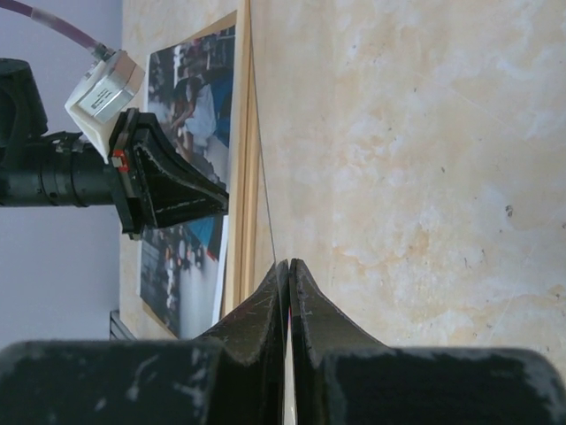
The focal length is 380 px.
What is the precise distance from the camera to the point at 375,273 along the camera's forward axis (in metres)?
0.262

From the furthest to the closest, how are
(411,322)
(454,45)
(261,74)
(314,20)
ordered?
(261,74) > (314,20) > (411,322) > (454,45)

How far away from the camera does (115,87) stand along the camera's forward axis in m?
0.284

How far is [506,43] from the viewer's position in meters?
0.192

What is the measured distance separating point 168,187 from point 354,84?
193 millimetres

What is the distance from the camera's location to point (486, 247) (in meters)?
0.201

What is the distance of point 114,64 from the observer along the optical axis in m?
0.283

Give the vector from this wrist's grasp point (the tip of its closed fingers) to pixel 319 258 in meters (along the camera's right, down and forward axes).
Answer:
(0.027, 0.015, 0.159)

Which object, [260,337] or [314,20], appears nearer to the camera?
[260,337]

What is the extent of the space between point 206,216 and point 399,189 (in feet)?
0.704

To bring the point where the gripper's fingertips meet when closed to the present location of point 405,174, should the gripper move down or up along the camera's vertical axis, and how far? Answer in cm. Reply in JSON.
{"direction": "up", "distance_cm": 4.6}

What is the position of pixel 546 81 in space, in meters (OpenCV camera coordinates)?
(0.127, -0.063, 0.177)

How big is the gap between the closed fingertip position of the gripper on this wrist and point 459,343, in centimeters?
13.0

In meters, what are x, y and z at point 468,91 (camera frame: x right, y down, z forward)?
(0.104, -0.067, 0.208)

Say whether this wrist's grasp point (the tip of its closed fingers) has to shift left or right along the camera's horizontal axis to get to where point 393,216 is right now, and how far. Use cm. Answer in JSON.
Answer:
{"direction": "right", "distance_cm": 7.1}

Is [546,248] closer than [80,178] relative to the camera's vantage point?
Yes

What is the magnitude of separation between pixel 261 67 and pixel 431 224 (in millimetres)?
231

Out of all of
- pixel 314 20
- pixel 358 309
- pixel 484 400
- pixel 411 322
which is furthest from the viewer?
pixel 314 20

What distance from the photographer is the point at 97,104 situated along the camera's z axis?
29.0cm

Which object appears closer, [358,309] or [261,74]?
[358,309]

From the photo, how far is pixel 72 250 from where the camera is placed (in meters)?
0.789

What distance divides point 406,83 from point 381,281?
0.131 metres

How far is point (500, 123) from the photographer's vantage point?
0.639 feet

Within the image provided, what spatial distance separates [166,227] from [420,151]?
10.06 inches

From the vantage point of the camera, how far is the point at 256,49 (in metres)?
0.375

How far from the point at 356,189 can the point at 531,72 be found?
0.418ft

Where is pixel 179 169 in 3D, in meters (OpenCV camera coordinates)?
(-0.096, -0.040, 0.363)
